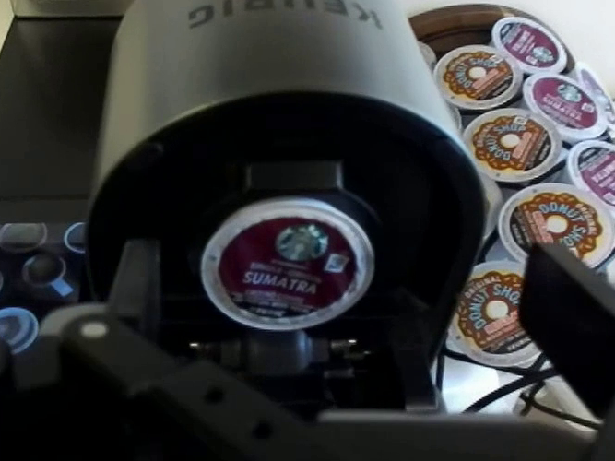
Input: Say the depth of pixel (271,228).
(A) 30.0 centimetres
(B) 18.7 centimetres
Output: B
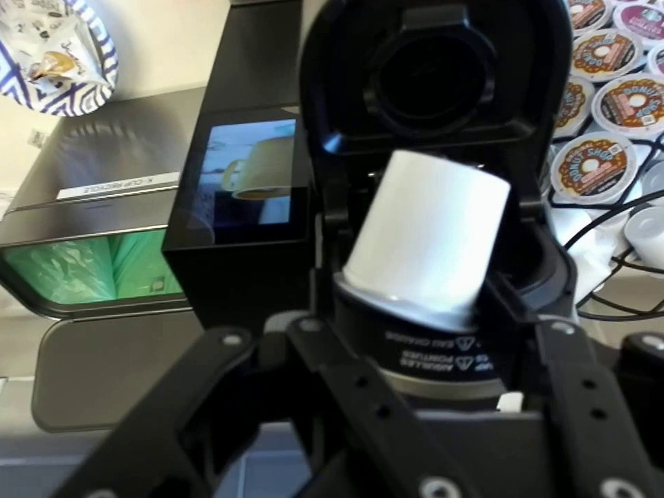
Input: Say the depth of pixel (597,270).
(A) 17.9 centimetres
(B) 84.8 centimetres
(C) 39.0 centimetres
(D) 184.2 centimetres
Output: C
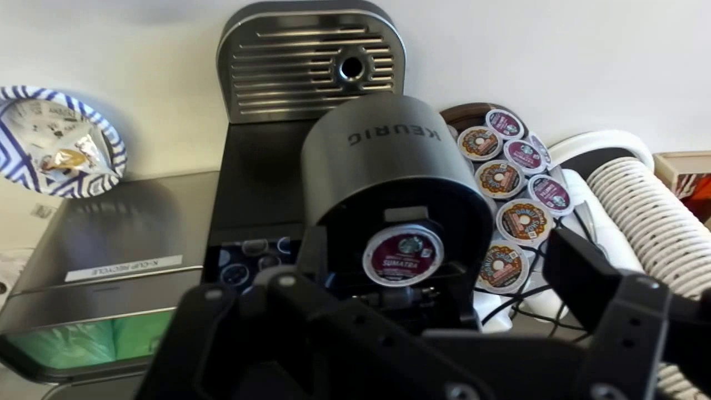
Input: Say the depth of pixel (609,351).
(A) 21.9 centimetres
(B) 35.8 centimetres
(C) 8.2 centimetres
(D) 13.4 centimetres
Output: C
